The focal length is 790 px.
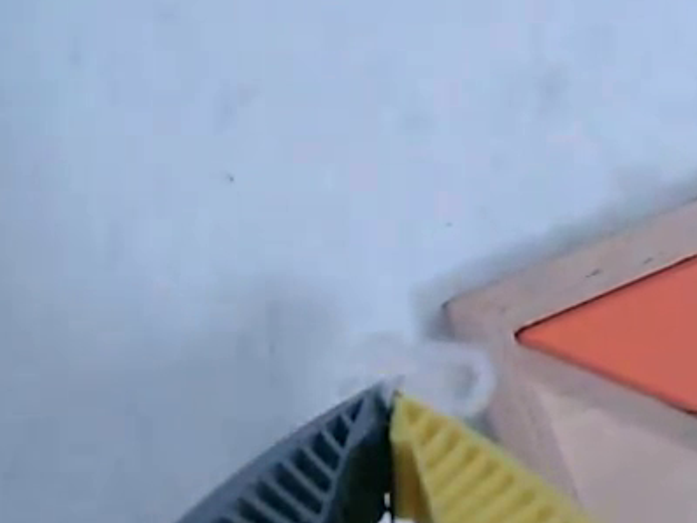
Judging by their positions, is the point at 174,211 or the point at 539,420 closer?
the point at 539,420

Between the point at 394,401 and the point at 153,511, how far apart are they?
55 mm

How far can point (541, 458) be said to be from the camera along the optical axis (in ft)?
0.45

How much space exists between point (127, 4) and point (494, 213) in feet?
0.27

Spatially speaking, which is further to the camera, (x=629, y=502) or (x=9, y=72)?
(x=9, y=72)

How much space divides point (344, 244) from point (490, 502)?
0.07 meters

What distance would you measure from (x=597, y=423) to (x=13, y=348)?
111 mm

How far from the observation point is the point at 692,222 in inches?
5.38

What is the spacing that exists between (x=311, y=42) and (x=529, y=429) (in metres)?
0.09

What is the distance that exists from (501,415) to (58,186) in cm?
9.5

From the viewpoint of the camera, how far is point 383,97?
0.15 metres

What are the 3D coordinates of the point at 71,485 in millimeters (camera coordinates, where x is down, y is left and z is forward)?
(42, 51, 154)

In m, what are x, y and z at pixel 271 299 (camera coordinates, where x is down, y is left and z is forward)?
(0.007, 0.015, 0.153)

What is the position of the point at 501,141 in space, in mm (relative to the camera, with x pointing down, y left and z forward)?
(-23, -29, 152)

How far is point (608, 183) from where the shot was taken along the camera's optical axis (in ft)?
0.49

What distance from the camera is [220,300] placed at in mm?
155

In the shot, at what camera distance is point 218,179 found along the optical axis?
0.16m

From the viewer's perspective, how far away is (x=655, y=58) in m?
0.15

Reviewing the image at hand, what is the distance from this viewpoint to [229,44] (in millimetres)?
160

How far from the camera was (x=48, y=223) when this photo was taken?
16.0 centimetres
